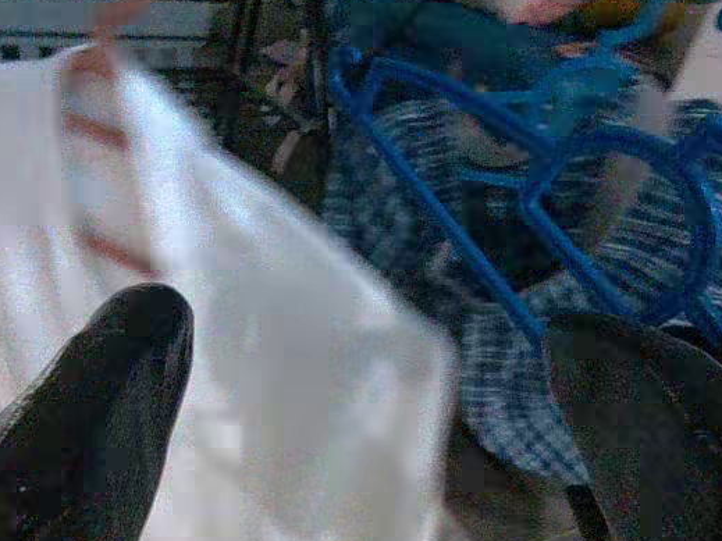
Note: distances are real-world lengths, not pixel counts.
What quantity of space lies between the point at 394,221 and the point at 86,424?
0.48m

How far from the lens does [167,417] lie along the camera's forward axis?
0.09m

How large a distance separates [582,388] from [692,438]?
2.6 cm

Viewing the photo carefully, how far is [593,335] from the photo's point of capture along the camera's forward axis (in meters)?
0.09

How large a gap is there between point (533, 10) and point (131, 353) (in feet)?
3.63

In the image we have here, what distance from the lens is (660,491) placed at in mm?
73

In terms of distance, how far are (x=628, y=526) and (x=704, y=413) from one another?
21mm

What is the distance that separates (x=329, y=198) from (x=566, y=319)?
0.48 meters

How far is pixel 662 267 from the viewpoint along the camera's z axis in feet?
1.45

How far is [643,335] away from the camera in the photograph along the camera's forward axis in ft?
0.28

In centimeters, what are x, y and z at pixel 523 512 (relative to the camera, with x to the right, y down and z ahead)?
(27.0, 40.4, 93.6)

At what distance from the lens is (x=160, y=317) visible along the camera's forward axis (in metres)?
0.08

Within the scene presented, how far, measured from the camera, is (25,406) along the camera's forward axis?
0.207 ft

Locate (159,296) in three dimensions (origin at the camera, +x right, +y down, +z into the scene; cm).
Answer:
(-3.3, 0.4, 8.9)

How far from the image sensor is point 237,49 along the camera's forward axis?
3.487 ft

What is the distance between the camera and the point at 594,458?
88 millimetres

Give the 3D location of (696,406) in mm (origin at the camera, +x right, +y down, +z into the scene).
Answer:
(41, 17, 69)
